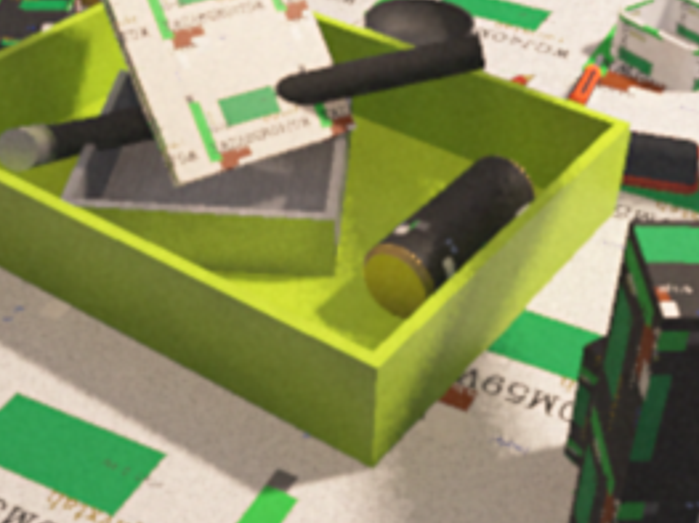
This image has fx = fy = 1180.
[INFO] the can at [445, 234] range from camera: 719 mm.
[INFO] which farther the tray at [689, 27] vs the spot at pixel [445, 171]: The tray at [689, 27].
[INFO] estimated depth of the spot at pixel [357, 67]: 786 mm.
[INFO] distance to the spot at pixel [399, 126] minus distance to the spot at pixel [500, 242]: 226 mm.
[INFO] distance from camera to the spot at pixel [184, 88]: 761 mm.
[INFO] closest between the spot at pixel [224, 447] and the spot at pixel [299, 163]: The spot at pixel [224, 447].
